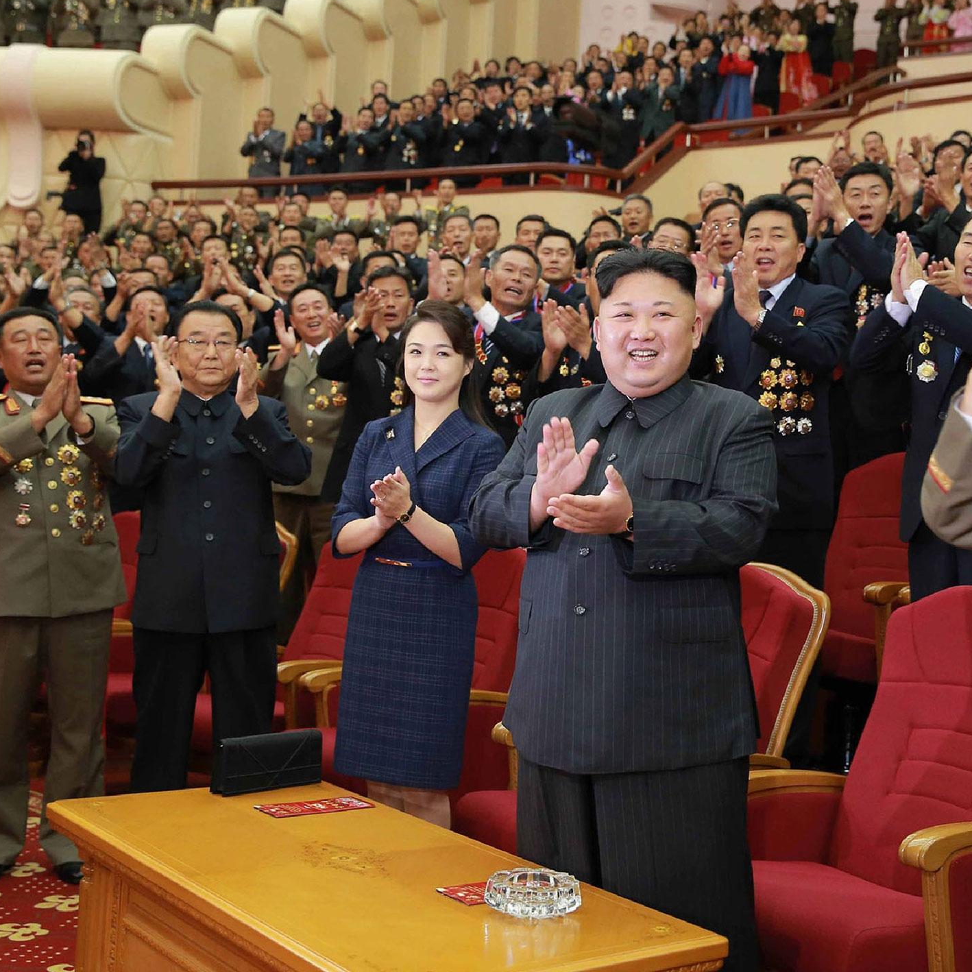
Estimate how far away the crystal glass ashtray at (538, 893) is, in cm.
177.3
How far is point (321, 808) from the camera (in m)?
2.312
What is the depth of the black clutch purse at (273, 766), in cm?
243.9
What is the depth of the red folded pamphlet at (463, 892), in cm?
184.6
